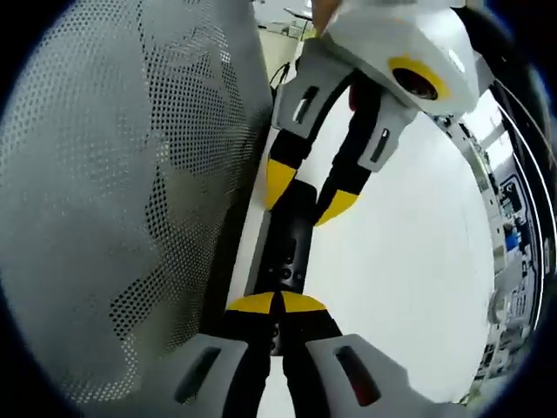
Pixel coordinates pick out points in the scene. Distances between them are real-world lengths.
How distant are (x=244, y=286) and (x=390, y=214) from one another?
0.669 feet

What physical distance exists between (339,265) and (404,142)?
0.333 m

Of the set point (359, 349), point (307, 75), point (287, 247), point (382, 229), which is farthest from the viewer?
point (382, 229)

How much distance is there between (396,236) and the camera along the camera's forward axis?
20.5 cm

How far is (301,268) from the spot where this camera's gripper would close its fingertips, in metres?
0.019

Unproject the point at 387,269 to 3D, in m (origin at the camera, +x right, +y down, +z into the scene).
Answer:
(0.133, 0.073, 0.183)

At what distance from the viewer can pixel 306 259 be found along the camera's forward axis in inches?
5.85

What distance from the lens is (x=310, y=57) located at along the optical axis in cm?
7.7

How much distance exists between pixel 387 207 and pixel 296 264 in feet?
0.536

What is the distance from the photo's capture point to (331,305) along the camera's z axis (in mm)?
153

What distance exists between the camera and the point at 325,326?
0.067m

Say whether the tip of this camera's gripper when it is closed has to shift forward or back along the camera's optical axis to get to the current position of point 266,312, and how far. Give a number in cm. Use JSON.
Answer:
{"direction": "back", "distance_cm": 4.3}

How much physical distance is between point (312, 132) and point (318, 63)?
1.86 inches

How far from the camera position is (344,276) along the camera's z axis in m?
0.167

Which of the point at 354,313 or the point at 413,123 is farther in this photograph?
the point at 413,123

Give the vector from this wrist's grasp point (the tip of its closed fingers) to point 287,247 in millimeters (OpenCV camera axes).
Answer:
(-3, -24, 19)

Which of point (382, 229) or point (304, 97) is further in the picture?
point (382, 229)

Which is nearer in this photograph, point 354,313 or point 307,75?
point 307,75

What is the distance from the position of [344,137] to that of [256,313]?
0.258 meters

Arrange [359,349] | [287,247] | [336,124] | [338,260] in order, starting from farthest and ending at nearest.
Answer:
[336,124] > [338,260] > [287,247] > [359,349]

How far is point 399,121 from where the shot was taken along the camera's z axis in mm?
96

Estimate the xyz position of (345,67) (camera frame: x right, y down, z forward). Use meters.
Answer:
(0.040, -0.084, 0.078)

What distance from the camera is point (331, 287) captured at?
16.0 cm

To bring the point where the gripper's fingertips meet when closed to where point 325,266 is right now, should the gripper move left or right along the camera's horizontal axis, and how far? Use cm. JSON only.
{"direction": "right", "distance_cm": 3.5}

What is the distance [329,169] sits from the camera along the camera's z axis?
0.213 meters

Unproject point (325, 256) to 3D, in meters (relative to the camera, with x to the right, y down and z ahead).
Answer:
(0.048, 0.046, 0.171)
